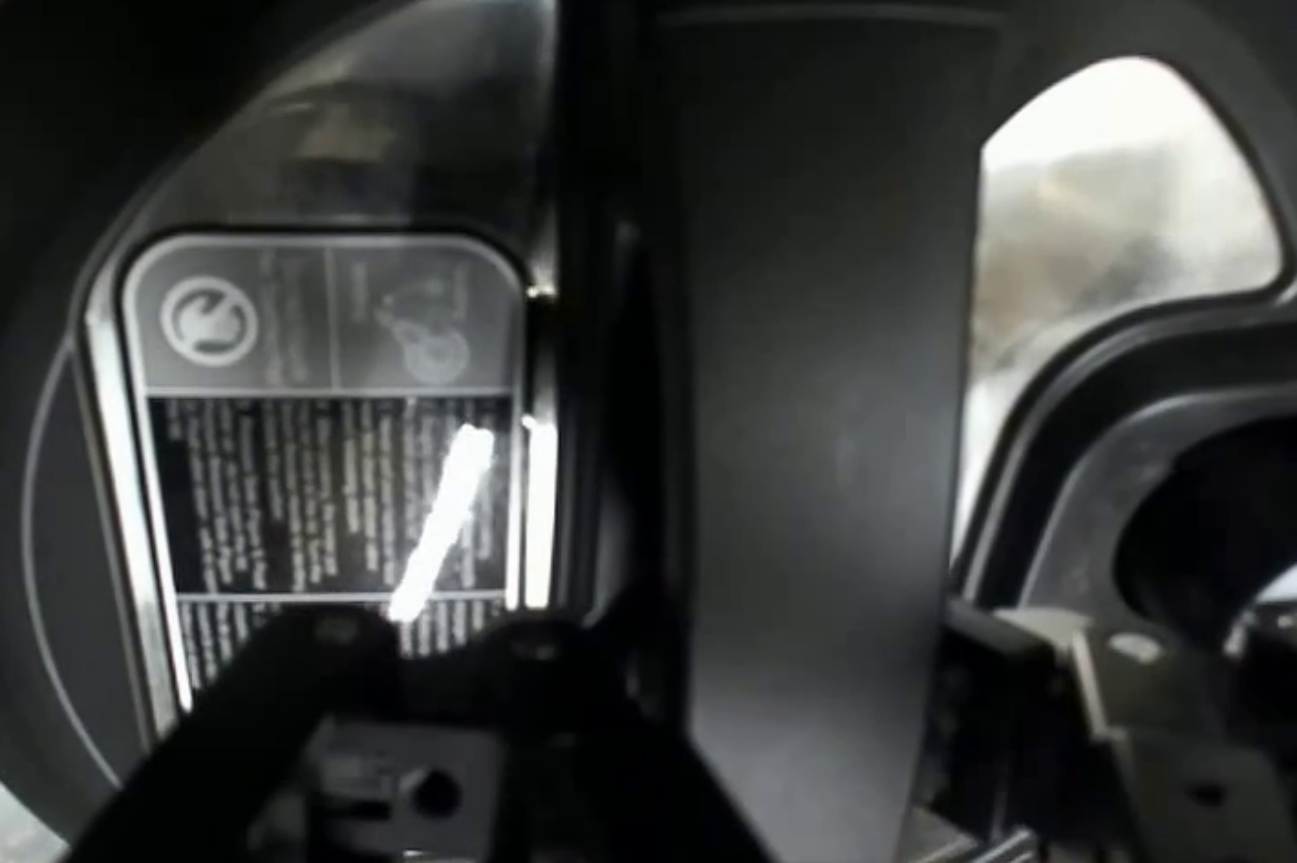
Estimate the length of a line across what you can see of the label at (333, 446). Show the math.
Real size ≈ 4.6 cm
Edge pixels: (145, 473), (520, 421)
Apparent size = √((520 − 145)² + (473 − 421)²) = 379 px
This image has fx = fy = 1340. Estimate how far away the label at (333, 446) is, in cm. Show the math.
Distance from the camera = focal length × real size ÷ apparent size = 1340 × 4.6 ÷ 379 = 16.3 cm
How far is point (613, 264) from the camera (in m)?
0.138
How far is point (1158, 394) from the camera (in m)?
0.164
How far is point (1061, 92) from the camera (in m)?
0.149
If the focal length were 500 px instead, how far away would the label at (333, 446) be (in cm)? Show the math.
Distance from the camera = focal length × real size ÷ apparent size = 500 × 4.6 ÷ 379 = 6.1 cm
